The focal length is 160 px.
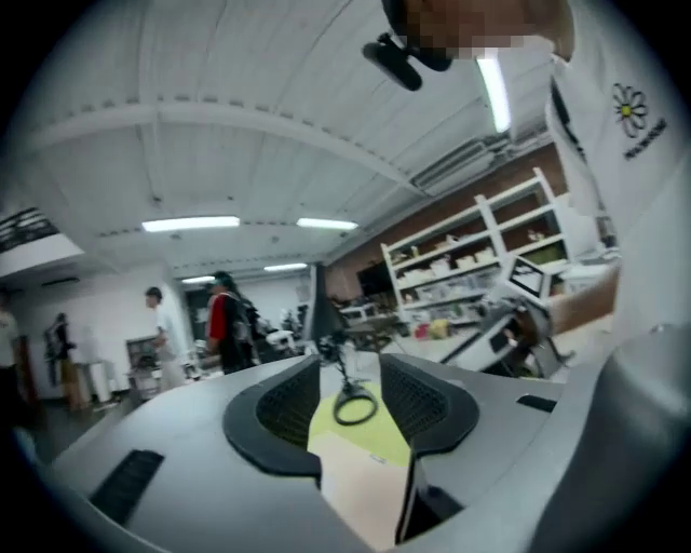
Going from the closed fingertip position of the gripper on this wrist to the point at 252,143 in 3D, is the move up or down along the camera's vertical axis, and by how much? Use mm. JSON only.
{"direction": "up", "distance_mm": 1518}

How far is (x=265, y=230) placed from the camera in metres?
3.18

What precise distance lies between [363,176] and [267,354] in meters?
2.86

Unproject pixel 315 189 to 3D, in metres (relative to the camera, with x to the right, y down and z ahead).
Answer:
(-0.590, -1.462, 2.480)

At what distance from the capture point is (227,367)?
105.8 cm

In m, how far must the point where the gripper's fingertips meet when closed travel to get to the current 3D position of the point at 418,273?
3.07

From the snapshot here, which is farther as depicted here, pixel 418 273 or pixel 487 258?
pixel 418 273

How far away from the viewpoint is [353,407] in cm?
45.0

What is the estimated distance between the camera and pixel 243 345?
1.16 meters

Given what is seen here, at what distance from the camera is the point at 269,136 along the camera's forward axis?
132.0 centimetres

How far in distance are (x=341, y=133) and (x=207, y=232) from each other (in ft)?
9.49

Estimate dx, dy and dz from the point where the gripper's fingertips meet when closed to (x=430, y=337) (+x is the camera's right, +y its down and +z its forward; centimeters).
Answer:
(126.7, 91.8, 230.5)

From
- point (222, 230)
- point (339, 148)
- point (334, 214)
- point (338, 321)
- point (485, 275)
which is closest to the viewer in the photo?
point (338, 321)

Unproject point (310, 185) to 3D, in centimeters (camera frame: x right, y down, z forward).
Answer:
(-64.6, -145.7, 232.8)

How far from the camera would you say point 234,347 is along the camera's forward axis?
1103 mm

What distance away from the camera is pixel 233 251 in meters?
3.52

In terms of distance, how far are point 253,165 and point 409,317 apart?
3.48 metres

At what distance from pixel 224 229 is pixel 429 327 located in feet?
13.37

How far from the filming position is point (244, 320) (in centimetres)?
121.6

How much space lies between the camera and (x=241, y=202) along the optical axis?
2.13 m

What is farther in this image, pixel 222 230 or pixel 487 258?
pixel 222 230

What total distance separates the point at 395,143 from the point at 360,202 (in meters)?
1.50

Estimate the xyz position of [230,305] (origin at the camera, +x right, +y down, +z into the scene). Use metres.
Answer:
(-1.017, 0.231, 1.182)

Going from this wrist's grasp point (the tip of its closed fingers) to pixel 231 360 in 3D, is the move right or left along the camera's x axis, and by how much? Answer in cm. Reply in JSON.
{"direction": "left", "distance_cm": 98.1}

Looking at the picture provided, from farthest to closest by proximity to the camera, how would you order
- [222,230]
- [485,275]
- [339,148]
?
[222,230], [485,275], [339,148]

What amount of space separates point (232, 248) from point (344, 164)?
3.23 m

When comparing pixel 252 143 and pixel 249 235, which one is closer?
pixel 252 143
